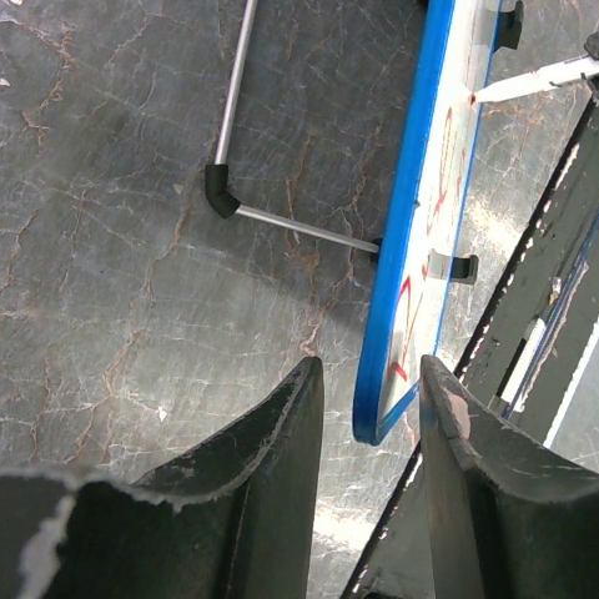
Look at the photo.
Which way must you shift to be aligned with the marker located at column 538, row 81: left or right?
Right, no doubt.

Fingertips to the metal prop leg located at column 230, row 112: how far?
About 168 mm from the metal prop leg located at column 230, row 112.

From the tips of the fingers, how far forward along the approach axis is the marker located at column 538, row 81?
Roughly 134 mm ahead of the tips.

